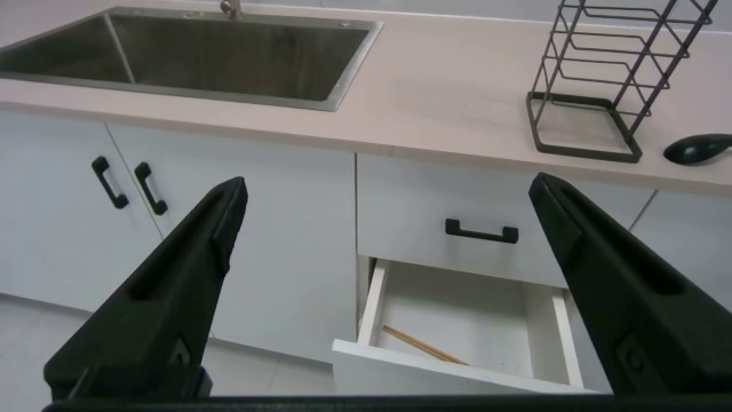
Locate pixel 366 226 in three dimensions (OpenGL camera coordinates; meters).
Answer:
(0.003, -0.023, -0.587)

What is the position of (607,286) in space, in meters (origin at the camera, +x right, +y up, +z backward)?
(0.060, -0.019, -0.092)

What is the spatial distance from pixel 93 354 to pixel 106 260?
2.975ft

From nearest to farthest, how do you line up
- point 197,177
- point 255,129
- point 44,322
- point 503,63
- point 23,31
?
point 255,129, point 197,177, point 503,63, point 23,31, point 44,322

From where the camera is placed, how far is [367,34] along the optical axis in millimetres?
779

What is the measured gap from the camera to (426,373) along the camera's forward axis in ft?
1.672

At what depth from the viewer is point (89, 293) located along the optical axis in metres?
0.933

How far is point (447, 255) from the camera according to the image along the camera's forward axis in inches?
23.46

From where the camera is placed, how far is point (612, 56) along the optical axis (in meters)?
0.722

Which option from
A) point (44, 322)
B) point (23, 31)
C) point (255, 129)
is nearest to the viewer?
point (255, 129)

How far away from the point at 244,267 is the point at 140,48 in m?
0.645

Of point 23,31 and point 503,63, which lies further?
point 23,31

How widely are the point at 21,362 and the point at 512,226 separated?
1.299m

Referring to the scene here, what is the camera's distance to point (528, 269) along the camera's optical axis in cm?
58.4

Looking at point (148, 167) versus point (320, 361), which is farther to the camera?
point (320, 361)

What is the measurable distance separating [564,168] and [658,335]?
1.359 ft

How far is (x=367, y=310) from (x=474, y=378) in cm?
18.9

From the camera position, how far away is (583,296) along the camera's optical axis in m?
0.103

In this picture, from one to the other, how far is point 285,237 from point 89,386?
583 mm

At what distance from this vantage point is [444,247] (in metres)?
0.586

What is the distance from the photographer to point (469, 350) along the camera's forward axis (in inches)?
27.51

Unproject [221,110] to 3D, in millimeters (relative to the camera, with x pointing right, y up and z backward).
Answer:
(-202, 142, -527)
